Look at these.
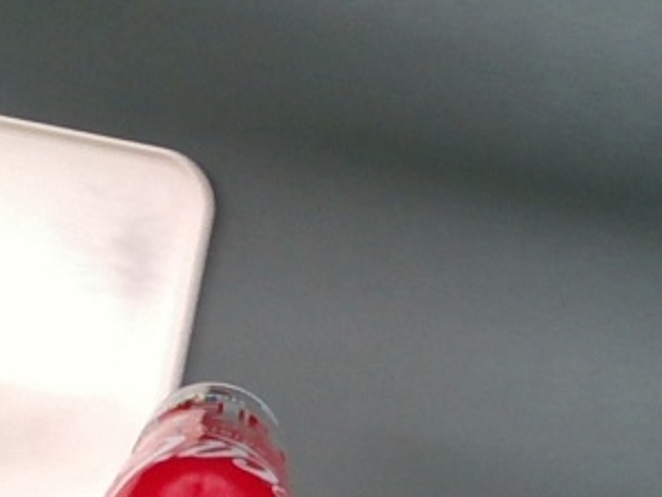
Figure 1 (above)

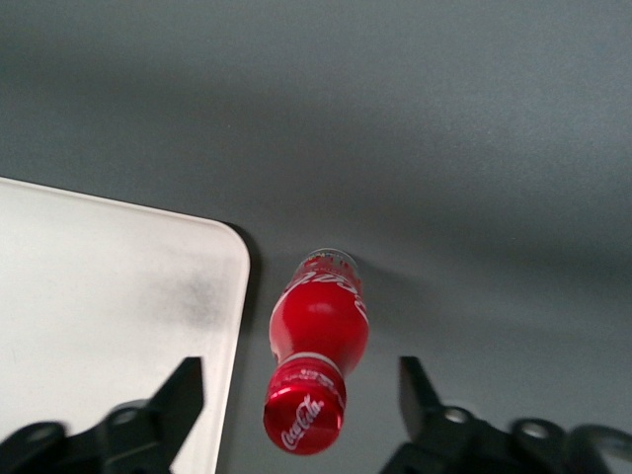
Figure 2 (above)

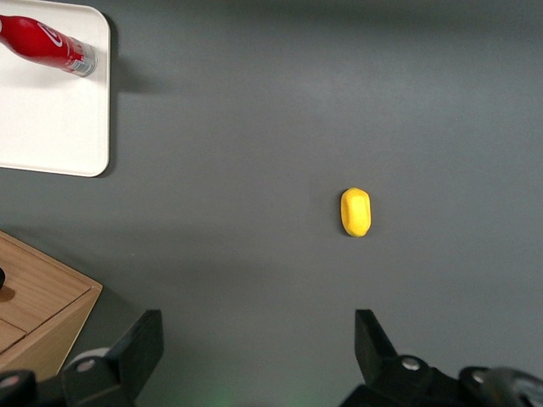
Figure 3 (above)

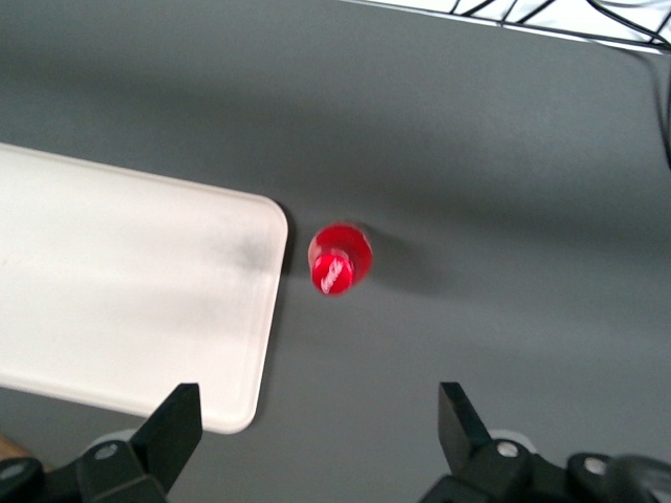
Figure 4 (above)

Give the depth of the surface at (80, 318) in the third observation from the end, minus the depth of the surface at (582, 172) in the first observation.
-0.253 m
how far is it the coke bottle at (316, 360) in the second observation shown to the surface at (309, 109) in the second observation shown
around 0.206 m
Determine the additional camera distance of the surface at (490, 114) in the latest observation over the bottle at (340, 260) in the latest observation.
around 0.158 m
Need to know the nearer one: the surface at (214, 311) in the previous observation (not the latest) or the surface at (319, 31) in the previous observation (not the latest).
the surface at (319, 31) in the previous observation (not the latest)
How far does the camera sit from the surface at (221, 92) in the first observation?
around 0.527 m
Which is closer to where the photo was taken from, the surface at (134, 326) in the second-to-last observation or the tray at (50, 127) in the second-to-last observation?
the surface at (134, 326) in the second-to-last observation
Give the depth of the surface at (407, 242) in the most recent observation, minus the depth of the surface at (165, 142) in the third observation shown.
-0.118 m
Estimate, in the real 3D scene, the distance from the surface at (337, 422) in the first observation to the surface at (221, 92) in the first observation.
around 0.215 m
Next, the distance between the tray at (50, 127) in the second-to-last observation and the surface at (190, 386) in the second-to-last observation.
around 0.536 m
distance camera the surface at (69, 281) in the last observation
around 0.441 m
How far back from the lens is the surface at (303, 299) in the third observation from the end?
around 0.180 m
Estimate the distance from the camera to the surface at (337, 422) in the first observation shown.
around 0.538 m
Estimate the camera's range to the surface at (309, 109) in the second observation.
around 0.283 m
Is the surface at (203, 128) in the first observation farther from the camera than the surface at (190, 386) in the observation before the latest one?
no
